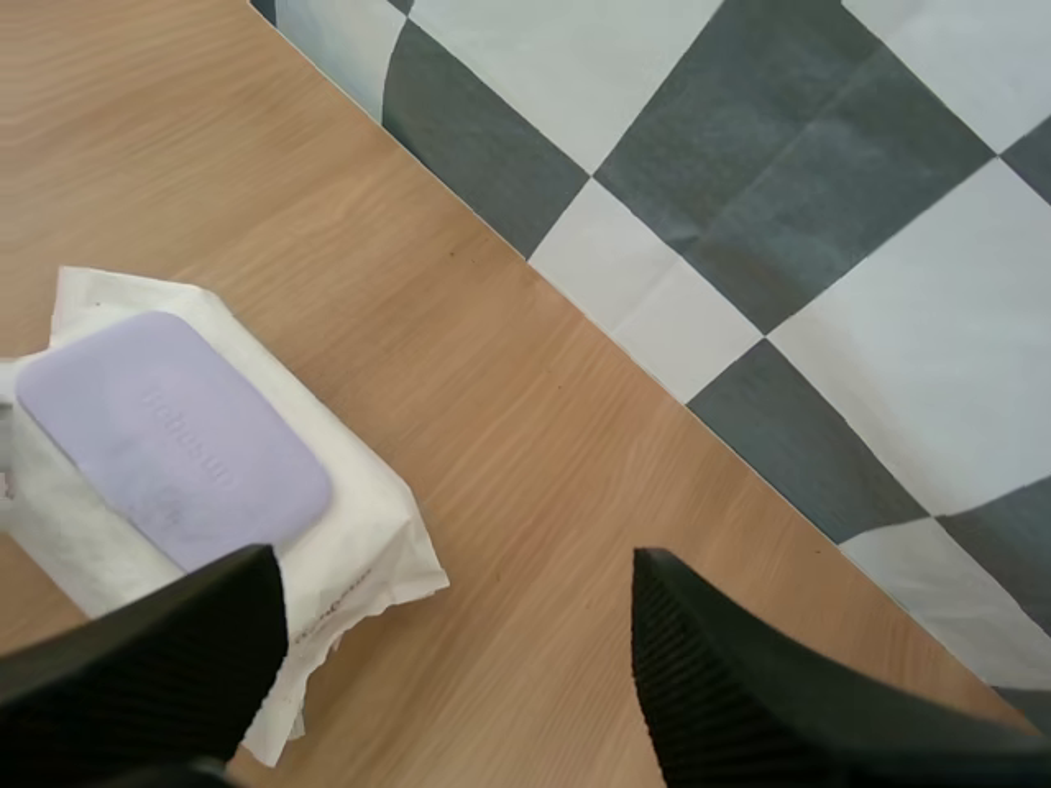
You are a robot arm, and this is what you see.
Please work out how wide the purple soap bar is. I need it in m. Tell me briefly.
Around 0.069 m, I'd say.
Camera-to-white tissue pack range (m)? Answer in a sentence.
The camera is 0.271 m from the white tissue pack.
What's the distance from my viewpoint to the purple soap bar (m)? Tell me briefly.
0.239 m or so.
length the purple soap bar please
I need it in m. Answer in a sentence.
I'd guess 0.104 m.
